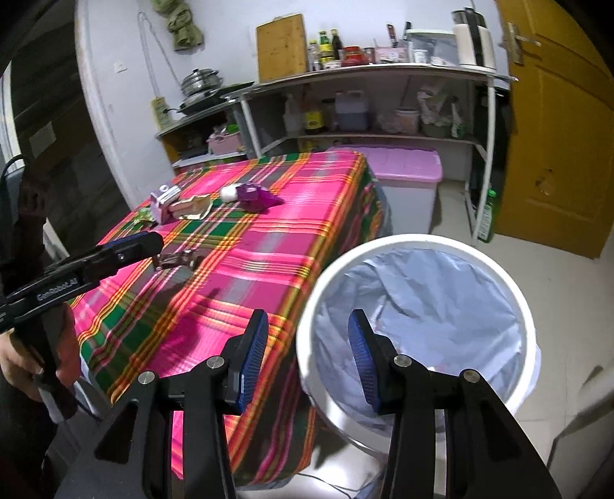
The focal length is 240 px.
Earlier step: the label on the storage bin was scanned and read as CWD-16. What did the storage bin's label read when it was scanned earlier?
The label was read as CWD-16.
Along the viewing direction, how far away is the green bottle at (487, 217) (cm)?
About 79 centimeters
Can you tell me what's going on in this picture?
A black gripper is in front of a table with a colourful plaid cloth and a round white bin with a liner, with kitchen shelves and a wooden door in the background, and a hand holding another black device at the left.
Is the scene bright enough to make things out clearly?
Yes, the room is well lit and most things are easy to make out, though the left edge is darker.
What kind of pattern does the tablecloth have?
It has a bright plaid pattern of crossing stripes, mostly pink with green, orange and dark tones.
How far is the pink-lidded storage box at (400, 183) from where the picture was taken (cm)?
About 80 centimeters
